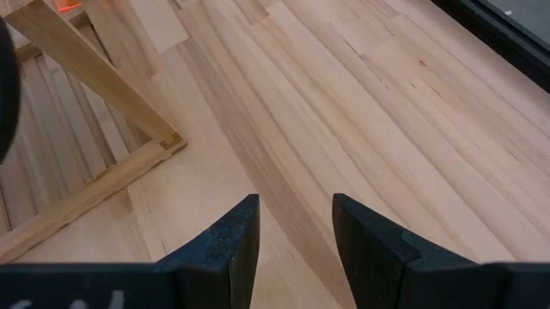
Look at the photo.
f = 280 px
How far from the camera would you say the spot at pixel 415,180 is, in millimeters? Around 242 millimeters.
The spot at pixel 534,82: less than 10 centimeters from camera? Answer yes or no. No
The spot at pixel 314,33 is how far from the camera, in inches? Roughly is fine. About 12 inches.
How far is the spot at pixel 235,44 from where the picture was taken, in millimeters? 325 millimeters from the camera.
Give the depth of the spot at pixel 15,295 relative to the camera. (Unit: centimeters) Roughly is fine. Its depth is about 3 centimeters.
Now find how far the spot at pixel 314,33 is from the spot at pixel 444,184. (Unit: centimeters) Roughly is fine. roughly 21 centimeters
